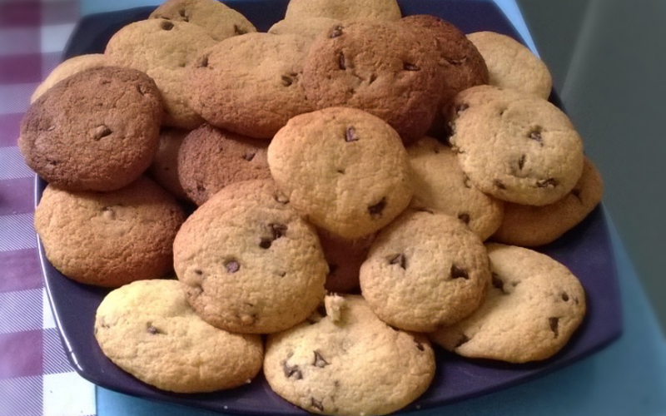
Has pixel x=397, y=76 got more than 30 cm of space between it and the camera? yes
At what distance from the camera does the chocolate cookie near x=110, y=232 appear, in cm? 48.8 cm
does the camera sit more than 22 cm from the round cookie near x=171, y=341 yes
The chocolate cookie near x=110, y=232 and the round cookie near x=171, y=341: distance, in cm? 6.9 cm
